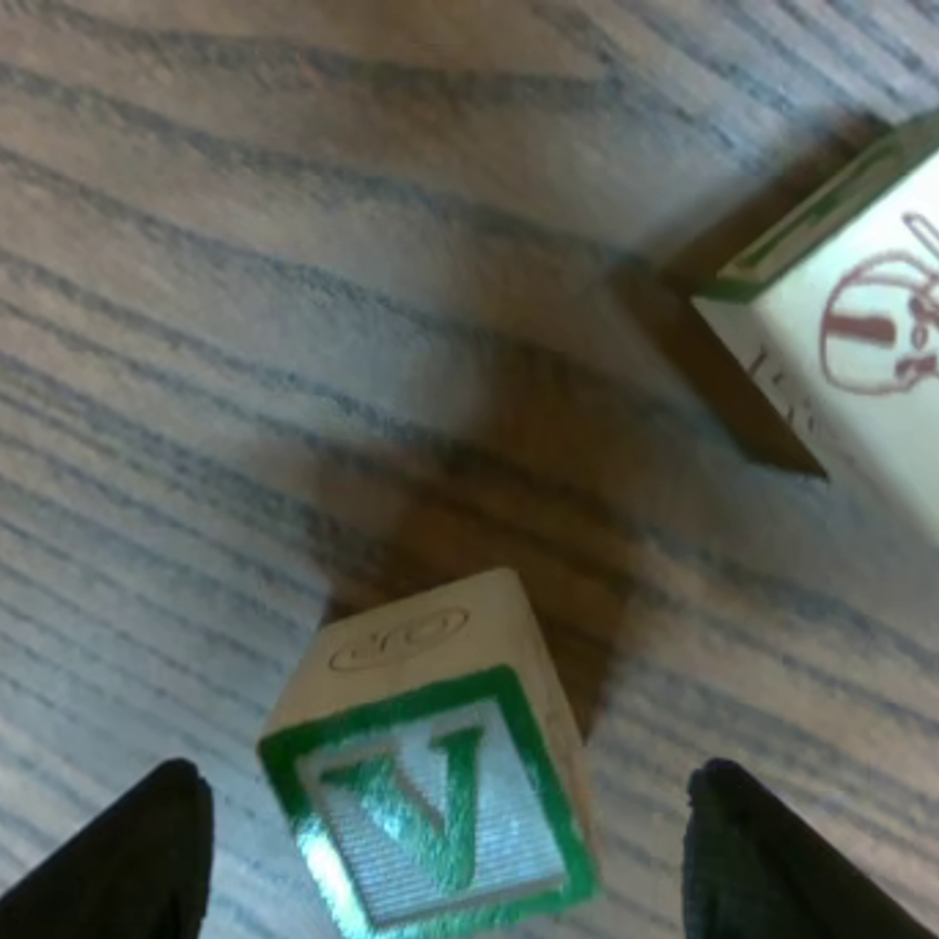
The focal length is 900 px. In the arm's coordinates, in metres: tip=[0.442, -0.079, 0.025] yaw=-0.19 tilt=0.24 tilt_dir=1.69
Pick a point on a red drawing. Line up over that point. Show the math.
Red drawing: at (921, 319)
Where the gripper would land: (425, 811)
Offset right in the picture ~ 0.044 m
Offset up in the picture ~ 0.052 m
Picture right, in the arm's axes = (cos(yaw), sin(yaw)) = (cos(-0.19), sin(-0.19)) = (0.982, -0.189)
Picture up, in the arm's axes = (-sin(yaw), cos(yaw)) = (0.189, 0.982)
Move = offset right * picture right + offset up * picture up = 0.044 * (0.982, -0.189) + 0.052 * (0.189, 0.982) = (0.053, 0.043) m
New position = tip + move = (0.442, -0.079) + (0.053, 0.043) = (0.495, -0.036) m
Distance to move = sqrt(0.053**2 + 0.043**2) = 0.068 m
Lined up before the move (within 0.02 m)? 0.068 >= 0.02, so no
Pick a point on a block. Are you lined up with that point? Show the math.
Block: at (421, 750)
Where the gripper would land: (425, 811)
Offset right in the picture ~ 0.000 m
Offset up in the picture ~ 0.008 m
Picture right, in the arm's axes = (cos(yaw), sin(yaw)) = (cos(-0.19), sin(-0.19)) = (0.982, -0.189)
Picture up, in the arm's axes = (-sin(yaw), cos(yaw)) = (0.189, 0.982)
Move = offset right * picture right + offset up * picture up = 0.000 * (0.982, -0.189) + 0.008 * (0.189, 0.982) = (0.002, 0.008) m
New position = tip + move = (0.442, -0.079) + (0.002, 0.008) = (0.444, -0.071) m
Distance to move = sqrt(0.002**2 + 0.008**2) = 0.008 m
Lined up (within 0.02 m)? 0.008 < 0.02, so yes
